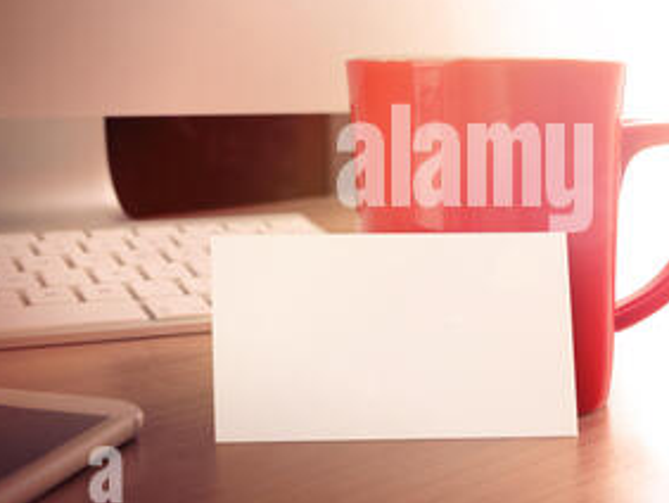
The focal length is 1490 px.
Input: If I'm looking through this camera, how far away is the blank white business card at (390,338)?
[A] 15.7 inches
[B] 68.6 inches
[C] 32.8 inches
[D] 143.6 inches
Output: A
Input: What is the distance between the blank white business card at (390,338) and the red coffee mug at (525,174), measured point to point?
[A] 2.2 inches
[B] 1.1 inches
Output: A
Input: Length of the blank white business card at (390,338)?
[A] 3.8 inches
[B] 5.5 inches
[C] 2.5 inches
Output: A
